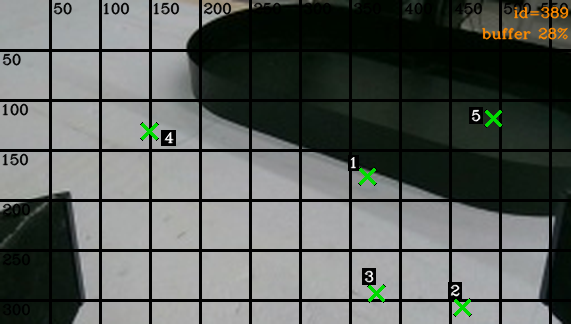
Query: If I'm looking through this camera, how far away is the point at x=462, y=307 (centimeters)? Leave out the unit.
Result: 19.3
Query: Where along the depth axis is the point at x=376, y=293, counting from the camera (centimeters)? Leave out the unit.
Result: 19.8
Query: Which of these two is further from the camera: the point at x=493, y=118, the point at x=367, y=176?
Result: point at x=493, y=118
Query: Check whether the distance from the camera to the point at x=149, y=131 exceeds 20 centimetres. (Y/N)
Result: Y
